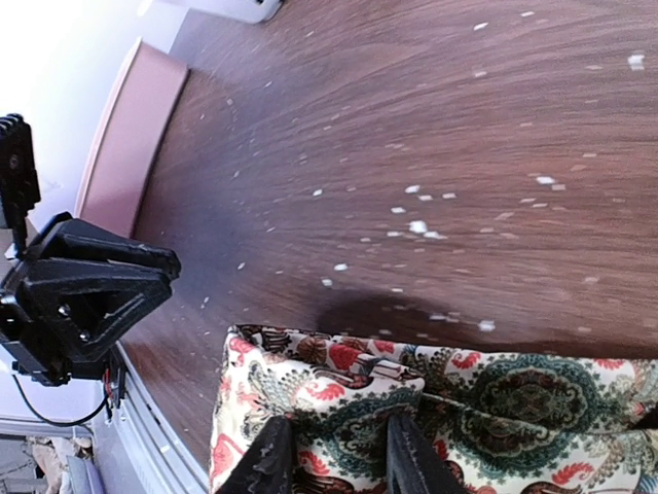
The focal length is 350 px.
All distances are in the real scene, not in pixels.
point (236, 238) ↔ point (173, 170) distance:
19 cm
point (404, 446) ↔ point (495, 359) distance:
4 cm
point (505, 231) ↔ point (122, 107) distance:
44 cm
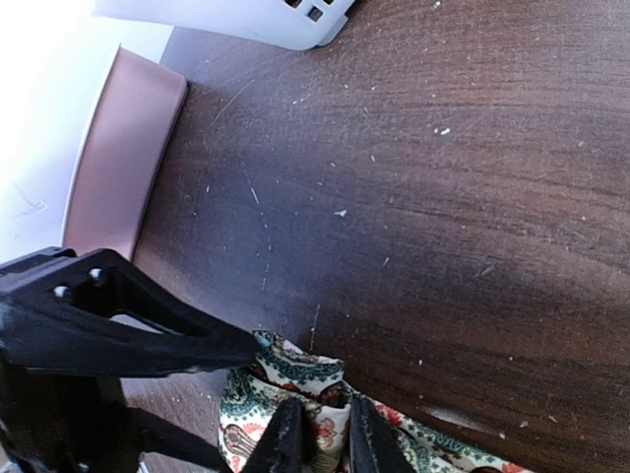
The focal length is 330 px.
point (219, 281) ↔ point (399, 424) distance:
13 cm
point (264, 186) ↔ point (409, 262) distance:
9 cm
point (73, 188) ↔ point (156, 341) distance:
26 cm
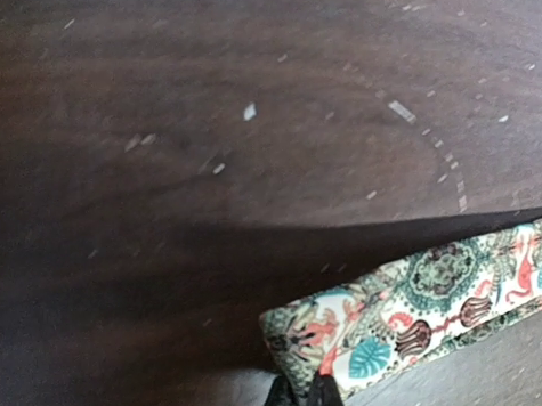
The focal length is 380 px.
point (367, 251) ↔ point (187, 360) distance:
7 cm
point (15, 257) ↔ point (197, 81) distance:
8 cm
point (116, 168) ↔ point (43, 235) distance:
3 cm
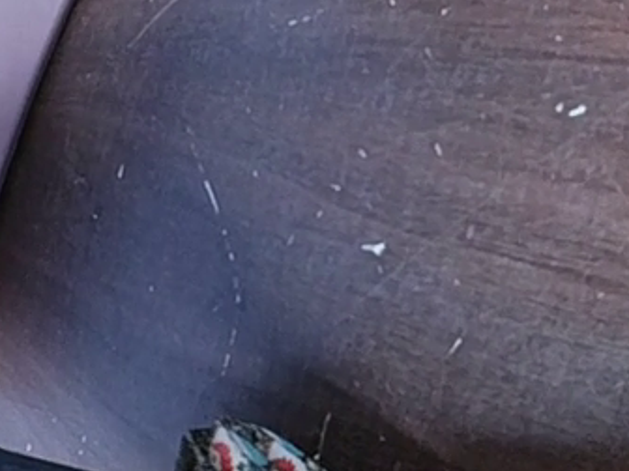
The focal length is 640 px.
point (143, 131) ↔ point (180, 88) distance:
2 cm
point (51, 339) ↔ point (94, 399) distance:
5 cm
point (193, 264) ↔ point (118, 245) distance:
5 cm
